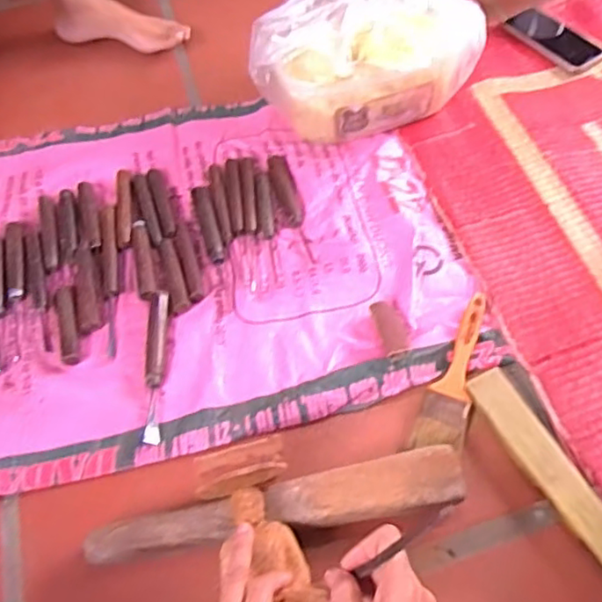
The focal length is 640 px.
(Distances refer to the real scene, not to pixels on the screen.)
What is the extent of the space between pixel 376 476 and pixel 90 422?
0.284m

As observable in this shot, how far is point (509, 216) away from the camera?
0.759 metres

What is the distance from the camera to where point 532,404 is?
63.4 cm

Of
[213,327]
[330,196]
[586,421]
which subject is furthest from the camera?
[330,196]

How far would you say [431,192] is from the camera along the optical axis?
78.3cm

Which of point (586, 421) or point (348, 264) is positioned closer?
point (586, 421)

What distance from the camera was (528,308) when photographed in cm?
69.0

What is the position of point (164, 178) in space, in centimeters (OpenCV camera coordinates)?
(-17.7, -16.1, 82.1)

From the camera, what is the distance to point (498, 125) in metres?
0.832

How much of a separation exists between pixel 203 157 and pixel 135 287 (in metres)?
0.216

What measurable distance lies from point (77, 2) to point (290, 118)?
401 mm

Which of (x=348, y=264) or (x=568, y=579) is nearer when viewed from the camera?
(x=568, y=579)

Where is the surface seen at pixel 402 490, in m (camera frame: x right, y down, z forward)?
(0.089, 0.165, 0.570)

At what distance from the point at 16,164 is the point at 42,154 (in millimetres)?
38

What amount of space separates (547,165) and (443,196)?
14.3 centimetres

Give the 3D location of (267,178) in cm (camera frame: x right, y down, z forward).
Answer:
(-4.3, -15.8, 80.6)

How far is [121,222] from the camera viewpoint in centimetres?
77.4

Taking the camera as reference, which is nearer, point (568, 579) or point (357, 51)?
point (568, 579)

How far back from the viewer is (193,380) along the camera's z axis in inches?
26.14

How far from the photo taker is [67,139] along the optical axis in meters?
0.843

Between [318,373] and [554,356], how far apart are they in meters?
0.245

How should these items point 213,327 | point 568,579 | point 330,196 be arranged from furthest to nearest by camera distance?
point 330,196 > point 213,327 > point 568,579

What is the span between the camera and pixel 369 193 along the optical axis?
0.781 metres
